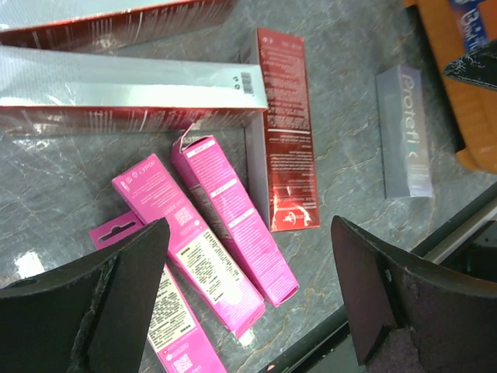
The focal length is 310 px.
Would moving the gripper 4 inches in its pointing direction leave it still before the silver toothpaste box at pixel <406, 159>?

yes

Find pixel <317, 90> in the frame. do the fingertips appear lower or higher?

The fingertips are lower in the frame.

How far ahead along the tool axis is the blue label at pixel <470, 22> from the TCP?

13.0 inches ahead.

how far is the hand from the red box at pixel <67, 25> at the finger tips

Around 7.3 inches to the red box at pixel <67, 25>.

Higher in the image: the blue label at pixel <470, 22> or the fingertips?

In the image, the blue label at pixel <470, 22> appears higher than the fingertips.

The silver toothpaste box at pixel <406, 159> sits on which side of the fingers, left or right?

I'd say right.

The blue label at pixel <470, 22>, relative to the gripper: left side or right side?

I'm going with right.

